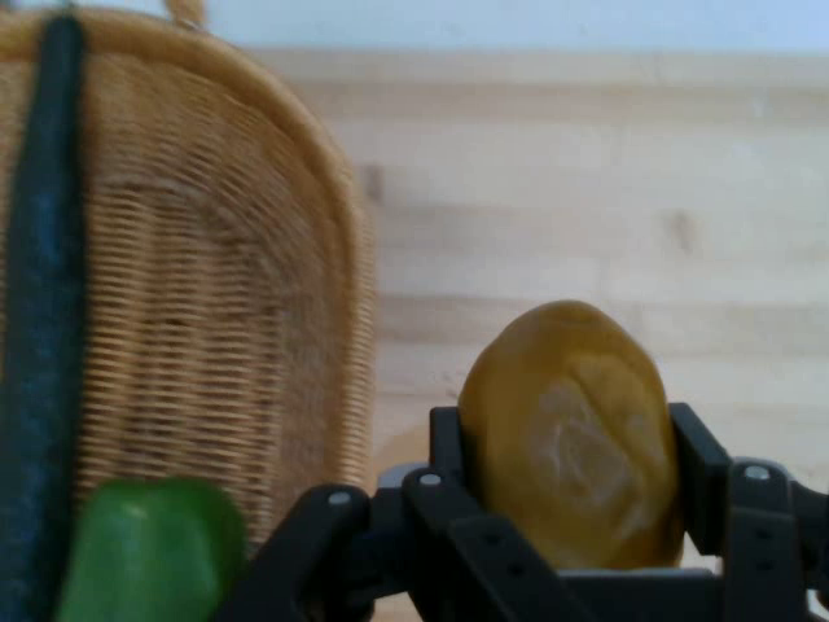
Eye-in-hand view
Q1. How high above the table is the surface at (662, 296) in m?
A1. 0.000

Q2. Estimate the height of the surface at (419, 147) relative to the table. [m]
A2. 0.000

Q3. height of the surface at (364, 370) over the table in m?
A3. 0.074

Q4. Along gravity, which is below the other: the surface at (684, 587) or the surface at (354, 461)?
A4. surface at (354, 461)

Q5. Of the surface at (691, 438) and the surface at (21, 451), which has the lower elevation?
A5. surface at (21, 451)

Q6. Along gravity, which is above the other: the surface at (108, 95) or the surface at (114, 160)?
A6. surface at (108, 95)

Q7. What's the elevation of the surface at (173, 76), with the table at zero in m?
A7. 0.055

